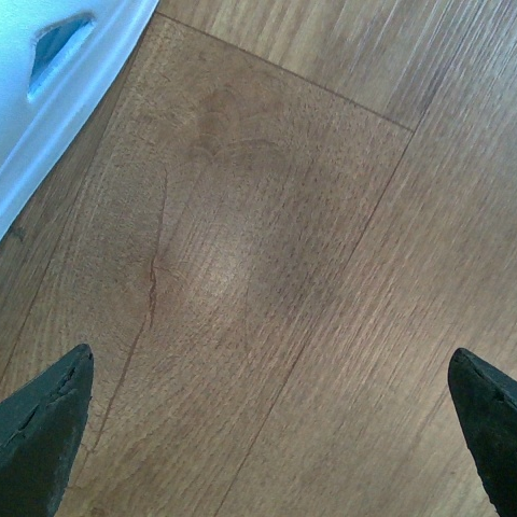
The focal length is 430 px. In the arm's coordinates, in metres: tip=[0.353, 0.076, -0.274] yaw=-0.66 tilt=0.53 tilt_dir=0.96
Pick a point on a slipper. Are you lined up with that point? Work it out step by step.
Slipper: pixel (0, 80)
Going straight down, the gripper lands at: (260, 323)
Error right in the image ≈ -0.074 m
Error up in the image ≈ 0.071 m
Image right, in the arm's axes = (cos(yaw), sin(yaw)) = (cos(-0.66), sin(-0.66)) = (0.790, -0.613)
Image up, in the arm's axes = (-sin(yaw), cos(yaw)) = (0.613, 0.790)
Move = error right × image right + error up × image up = -0.074 × (0.790, -0.613) + 0.071 × (0.613, 0.790) = (-0.015, 0.101) m
New position = tip + move = (0.353, 0.076) + (-0.015, 0.101) = (0.338, 0.177) m
Distance to move = √((-0.015)² + 0.101²) = 0.102 m
Lined up (within 0.02 m)? 0.102 ≥ 0.02, so no
